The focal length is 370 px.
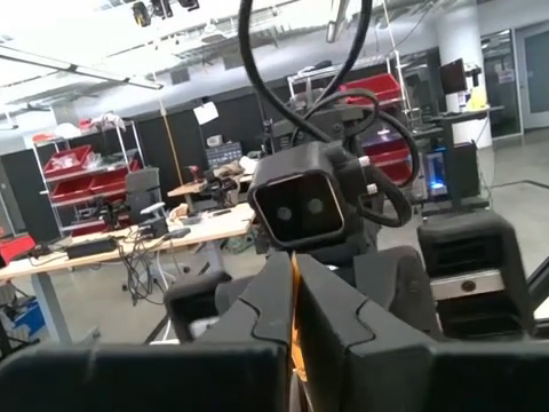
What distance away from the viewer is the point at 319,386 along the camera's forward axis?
0.253 feet

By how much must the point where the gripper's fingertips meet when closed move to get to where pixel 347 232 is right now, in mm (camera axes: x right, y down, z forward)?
(32, -6, 83)

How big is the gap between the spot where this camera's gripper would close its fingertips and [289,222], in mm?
85

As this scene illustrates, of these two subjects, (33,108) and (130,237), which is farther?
(33,108)

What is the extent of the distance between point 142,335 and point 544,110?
543.7cm

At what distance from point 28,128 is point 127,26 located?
2.011 metres

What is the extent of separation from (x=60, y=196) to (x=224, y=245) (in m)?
2.310

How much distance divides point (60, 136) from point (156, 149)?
1.203m

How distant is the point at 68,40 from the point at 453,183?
4.051 meters

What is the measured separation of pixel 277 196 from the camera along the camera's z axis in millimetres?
190

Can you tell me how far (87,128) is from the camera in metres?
4.501

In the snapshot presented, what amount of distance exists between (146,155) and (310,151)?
480.7cm

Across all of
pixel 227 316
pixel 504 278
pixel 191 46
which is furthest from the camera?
pixel 191 46

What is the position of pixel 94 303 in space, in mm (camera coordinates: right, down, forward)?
(-1691, 917, 3377)

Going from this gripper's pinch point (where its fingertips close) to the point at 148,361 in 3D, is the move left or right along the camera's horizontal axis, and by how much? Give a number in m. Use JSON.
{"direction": "left", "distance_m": 0.017}

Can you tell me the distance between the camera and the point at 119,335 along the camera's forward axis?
2660 mm

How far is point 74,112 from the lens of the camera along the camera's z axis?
15.168 feet

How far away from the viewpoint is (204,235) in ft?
6.052

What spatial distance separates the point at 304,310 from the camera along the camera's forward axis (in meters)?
0.086

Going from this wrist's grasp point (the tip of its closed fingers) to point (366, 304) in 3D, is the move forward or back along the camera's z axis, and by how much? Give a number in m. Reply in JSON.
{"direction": "back", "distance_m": 0.037}

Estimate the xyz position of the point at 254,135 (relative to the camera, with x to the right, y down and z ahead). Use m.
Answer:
(-0.260, -0.891, 4.706)

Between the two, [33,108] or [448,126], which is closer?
[448,126]

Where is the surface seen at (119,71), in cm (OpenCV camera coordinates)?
(-191.5, -165.8, 448.1)

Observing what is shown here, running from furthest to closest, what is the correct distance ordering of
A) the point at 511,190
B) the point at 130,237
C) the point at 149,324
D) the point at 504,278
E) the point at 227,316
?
the point at 511,190 → the point at 149,324 → the point at 130,237 → the point at 504,278 → the point at 227,316

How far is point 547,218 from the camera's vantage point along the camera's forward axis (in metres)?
3.179

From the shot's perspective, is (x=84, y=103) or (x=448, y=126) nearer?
(x=448, y=126)

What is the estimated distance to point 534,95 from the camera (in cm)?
486.1
